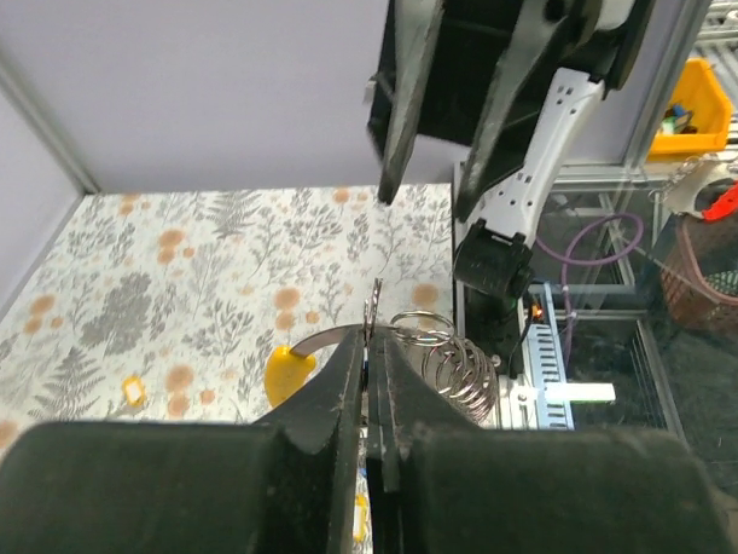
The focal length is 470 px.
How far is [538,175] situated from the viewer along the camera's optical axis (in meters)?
0.506

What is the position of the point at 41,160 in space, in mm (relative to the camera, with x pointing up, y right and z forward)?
(213, -598, 859)

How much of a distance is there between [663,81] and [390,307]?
1.686ft

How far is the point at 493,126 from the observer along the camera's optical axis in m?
0.157

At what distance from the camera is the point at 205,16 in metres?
0.682

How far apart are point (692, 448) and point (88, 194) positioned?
3.536 feet

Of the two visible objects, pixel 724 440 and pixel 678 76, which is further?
pixel 678 76

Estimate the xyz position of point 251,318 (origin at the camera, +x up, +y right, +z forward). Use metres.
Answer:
(-0.060, -0.169, 0.682)

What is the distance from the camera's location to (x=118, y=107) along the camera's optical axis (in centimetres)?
81.3

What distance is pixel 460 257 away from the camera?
53.2cm

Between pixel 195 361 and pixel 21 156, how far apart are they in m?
0.516

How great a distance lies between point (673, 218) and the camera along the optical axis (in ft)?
2.323

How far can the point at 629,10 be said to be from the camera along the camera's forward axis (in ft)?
1.475

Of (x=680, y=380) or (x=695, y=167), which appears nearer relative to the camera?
(x=680, y=380)

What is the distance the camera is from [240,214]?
82.6cm

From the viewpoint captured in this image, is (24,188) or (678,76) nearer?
(678,76)

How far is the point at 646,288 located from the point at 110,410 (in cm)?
73.8
